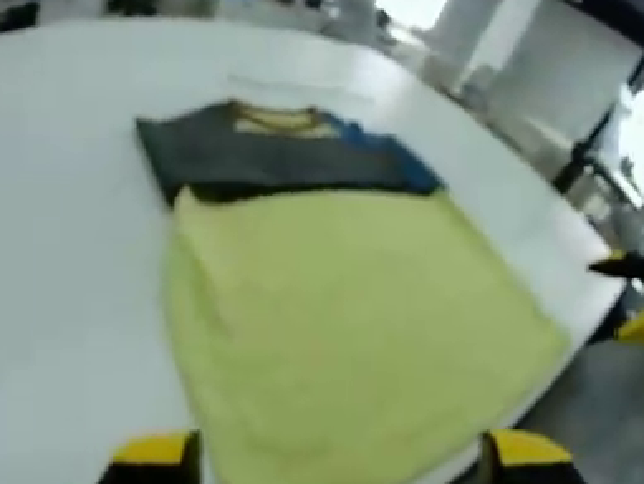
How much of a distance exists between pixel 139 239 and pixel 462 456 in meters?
0.268

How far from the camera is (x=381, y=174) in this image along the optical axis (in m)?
0.409

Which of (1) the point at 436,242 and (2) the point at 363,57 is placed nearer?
(1) the point at 436,242

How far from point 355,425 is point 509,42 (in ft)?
16.285

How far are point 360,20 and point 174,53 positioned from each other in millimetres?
2080

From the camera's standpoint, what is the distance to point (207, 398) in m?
0.166

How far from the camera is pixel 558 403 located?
251 mm

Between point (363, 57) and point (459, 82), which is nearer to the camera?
point (363, 57)

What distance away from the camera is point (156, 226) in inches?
9.67

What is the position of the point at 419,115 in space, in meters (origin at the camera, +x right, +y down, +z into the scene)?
(0.207, -0.280, 0.715)

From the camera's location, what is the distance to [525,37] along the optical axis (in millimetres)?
3715

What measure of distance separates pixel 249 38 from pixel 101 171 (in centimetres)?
69.9

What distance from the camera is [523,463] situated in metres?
0.074

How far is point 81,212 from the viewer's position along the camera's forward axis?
0.751ft

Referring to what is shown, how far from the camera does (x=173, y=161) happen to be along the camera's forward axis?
0.287m

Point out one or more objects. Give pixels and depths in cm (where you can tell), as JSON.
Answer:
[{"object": "dark grey band", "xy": [265, 156]}, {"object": "wide yellow panel", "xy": [341, 330], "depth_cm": 23.0}]

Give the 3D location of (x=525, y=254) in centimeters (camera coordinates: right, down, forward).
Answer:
(27.5, 1.0, 42.2)

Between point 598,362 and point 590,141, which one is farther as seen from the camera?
point 590,141
